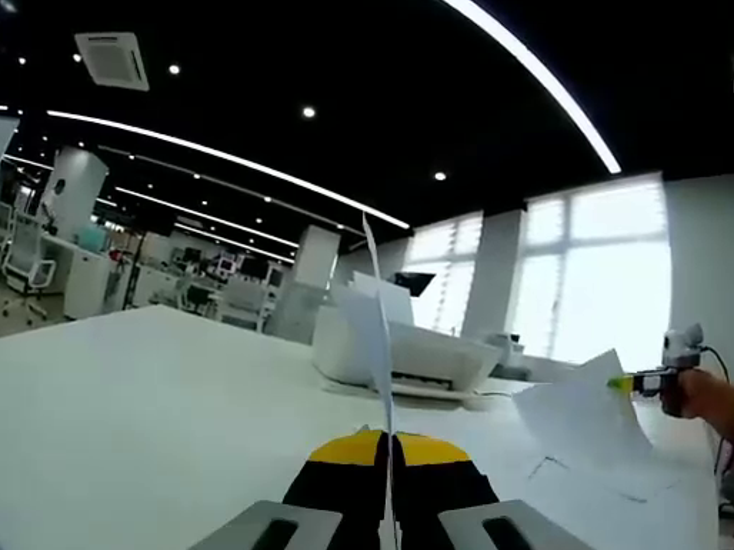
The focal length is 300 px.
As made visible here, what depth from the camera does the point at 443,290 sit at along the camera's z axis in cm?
404.3

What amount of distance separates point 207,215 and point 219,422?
6.77 metres

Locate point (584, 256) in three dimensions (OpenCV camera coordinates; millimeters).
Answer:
(2033, -206, 2272)

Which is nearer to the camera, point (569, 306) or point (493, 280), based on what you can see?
point (569, 306)

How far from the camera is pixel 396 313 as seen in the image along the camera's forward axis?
917 mm

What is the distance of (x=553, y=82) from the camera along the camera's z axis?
134.7 cm

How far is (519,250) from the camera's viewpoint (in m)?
3.01

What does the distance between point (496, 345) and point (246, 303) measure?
2497 mm

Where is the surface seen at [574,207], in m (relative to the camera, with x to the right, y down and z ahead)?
(2.128, -0.731, 2.504)

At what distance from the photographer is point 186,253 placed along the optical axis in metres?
5.70

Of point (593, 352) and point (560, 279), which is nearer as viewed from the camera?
point (593, 352)

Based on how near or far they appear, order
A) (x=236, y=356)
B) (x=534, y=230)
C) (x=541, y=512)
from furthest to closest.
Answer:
(x=534, y=230) → (x=236, y=356) → (x=541, y=512)

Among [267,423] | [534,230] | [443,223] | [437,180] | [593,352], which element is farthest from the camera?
[443,223]

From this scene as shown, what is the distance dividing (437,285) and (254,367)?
390.0 cm

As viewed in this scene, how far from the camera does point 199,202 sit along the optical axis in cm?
586.9

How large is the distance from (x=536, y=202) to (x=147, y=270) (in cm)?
599.3

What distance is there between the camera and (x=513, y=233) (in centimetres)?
315.4

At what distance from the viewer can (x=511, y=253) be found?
3087 millimetres

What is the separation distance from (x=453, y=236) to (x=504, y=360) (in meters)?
2.36

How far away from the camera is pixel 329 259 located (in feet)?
20.31

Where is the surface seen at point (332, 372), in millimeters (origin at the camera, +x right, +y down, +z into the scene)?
(-72, 196, 583)

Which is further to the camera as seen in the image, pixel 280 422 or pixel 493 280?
pixel 493 280

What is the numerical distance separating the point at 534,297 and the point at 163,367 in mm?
3087
